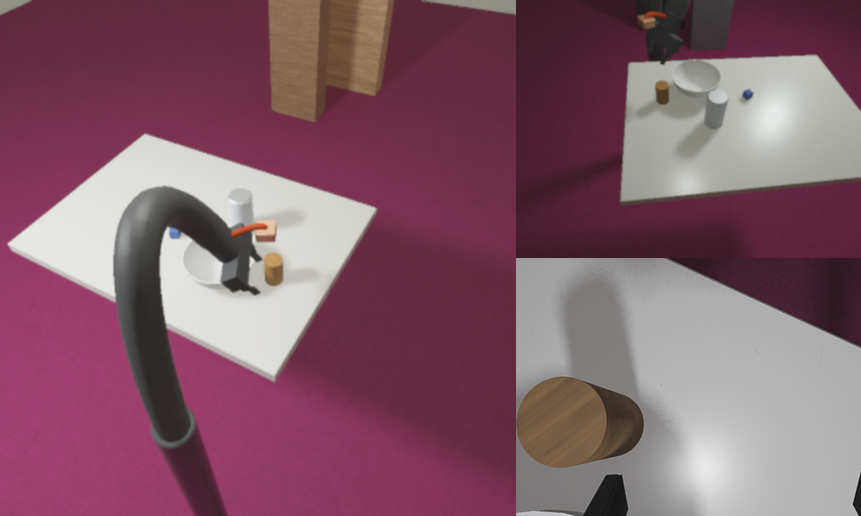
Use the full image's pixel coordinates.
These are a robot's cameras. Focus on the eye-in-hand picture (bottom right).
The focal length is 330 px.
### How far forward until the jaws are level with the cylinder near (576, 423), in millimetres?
54

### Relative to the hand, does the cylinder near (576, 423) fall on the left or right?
left

